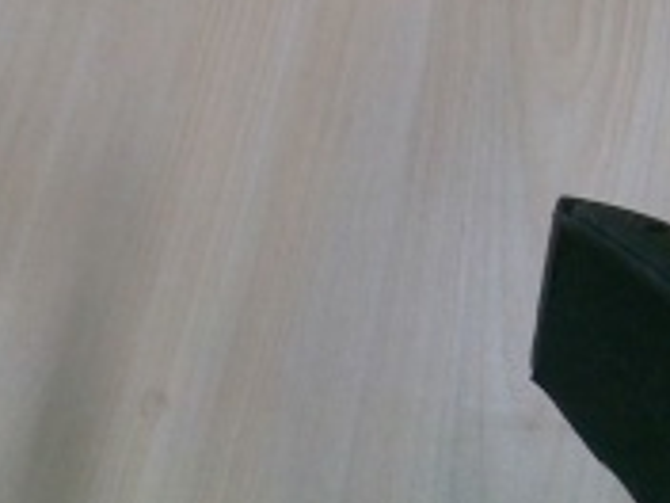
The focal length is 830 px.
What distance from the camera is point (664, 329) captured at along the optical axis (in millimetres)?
79

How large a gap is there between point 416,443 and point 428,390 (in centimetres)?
1.2

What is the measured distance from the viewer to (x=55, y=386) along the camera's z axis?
160mm

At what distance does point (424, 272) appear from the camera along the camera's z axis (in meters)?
0.194

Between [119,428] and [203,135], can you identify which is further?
[203,135]

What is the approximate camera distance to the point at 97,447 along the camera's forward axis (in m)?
0.160

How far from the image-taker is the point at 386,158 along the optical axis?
0.198 metres

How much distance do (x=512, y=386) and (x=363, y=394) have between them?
1.34 inches

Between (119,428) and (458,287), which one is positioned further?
(458,287)

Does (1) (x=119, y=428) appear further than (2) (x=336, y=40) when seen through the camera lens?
No

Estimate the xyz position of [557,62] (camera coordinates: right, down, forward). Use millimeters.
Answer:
(54, -48, 222)

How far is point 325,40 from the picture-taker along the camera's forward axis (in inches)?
7.92

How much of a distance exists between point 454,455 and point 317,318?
0.131 feet

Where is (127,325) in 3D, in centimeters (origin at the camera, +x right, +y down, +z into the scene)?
(-4.3, 1.6, 16.8)

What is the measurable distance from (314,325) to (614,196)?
8.4 cm

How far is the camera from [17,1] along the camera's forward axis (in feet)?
0.580

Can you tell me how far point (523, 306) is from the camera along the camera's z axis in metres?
0.201

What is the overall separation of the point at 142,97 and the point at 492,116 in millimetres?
86

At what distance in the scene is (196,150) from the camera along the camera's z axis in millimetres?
183

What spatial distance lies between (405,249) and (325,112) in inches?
1.44

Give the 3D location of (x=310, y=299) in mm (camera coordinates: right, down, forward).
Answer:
(-6, 10, 183)
